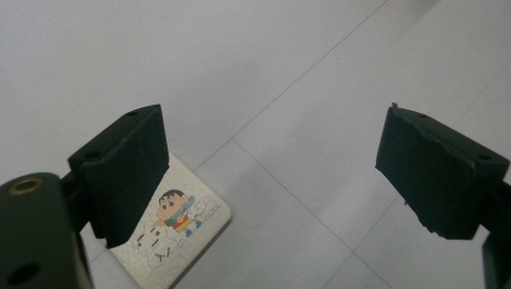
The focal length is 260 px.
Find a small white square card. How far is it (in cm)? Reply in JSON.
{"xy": [171, 233], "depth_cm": 13.6}
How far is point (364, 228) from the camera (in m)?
0.139
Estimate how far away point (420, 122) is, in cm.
7.8
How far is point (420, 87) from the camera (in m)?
0.171
